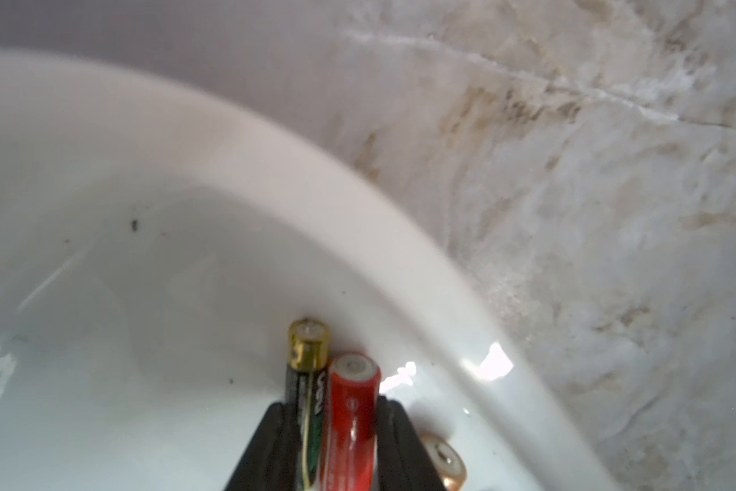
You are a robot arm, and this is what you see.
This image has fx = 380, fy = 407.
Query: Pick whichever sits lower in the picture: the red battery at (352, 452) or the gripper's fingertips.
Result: The red battery at (352, 452) is lower in the picture.
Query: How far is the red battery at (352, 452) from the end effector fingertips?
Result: It's 0.3in.
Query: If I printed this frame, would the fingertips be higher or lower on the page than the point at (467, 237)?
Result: In the frame, the fingertips appear lower than the point at (467, 237).
